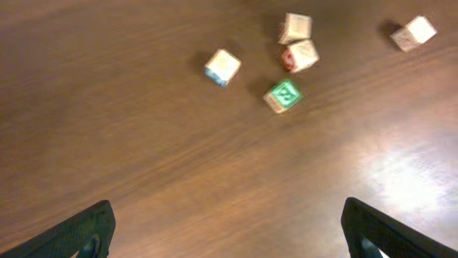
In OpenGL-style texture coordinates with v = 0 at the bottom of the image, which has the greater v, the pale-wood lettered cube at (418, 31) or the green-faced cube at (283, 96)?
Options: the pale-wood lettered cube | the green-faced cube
the pale-wood lettered cube
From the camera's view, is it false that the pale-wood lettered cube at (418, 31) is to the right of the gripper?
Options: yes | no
no
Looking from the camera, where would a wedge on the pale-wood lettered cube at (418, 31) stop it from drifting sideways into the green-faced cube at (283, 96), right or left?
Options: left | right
left
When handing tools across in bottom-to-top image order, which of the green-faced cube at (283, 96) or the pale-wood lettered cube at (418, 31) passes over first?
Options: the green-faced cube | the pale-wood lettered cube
the green-faced cube
